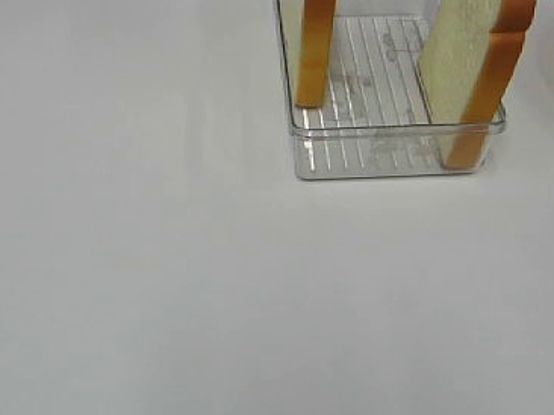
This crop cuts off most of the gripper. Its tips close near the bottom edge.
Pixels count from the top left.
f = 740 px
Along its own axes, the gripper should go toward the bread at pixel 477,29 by five inches right and zero inches up.
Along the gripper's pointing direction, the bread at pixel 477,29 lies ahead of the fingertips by thirteen inches.
